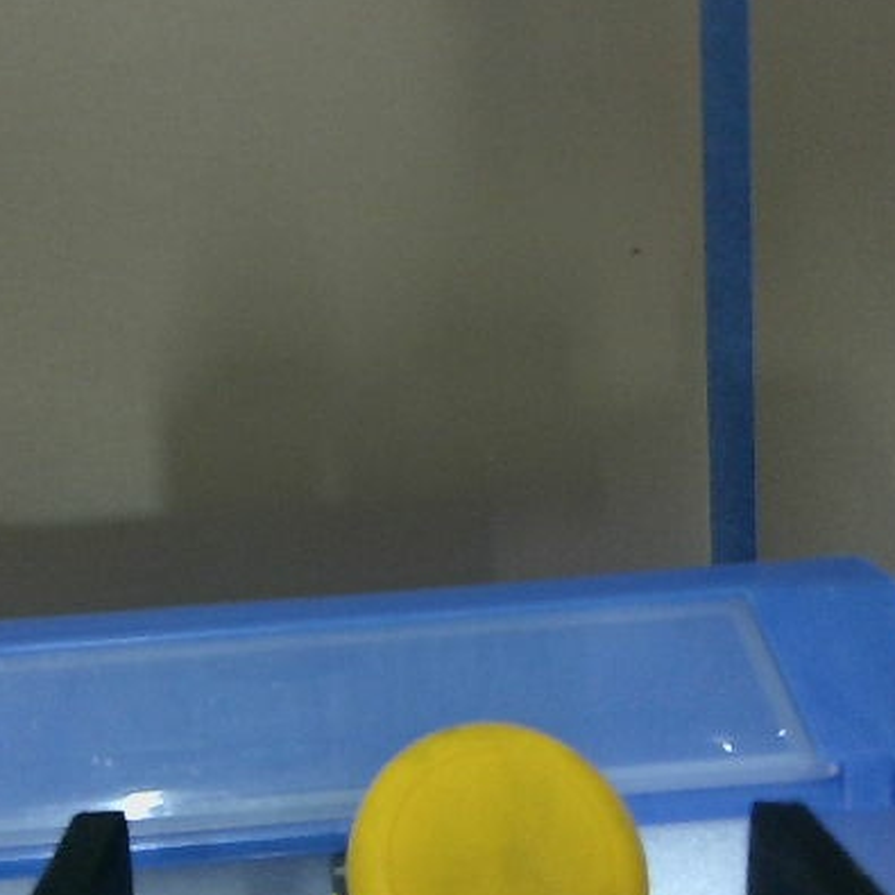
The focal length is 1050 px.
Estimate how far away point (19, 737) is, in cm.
17.0
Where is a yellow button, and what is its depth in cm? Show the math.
Pixel: (497, 864)
Edges: (347, 862), (644, 862)
Size in pixels = 644 − 347 = 297 px
Real size ≈ 3.8 cm
Distance from the camera = focal length × real size ÷ size in pixels = 1050 × 3.8 ÷ 297 = 13.4 cm
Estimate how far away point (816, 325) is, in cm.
22.4
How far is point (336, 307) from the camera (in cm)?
22.0
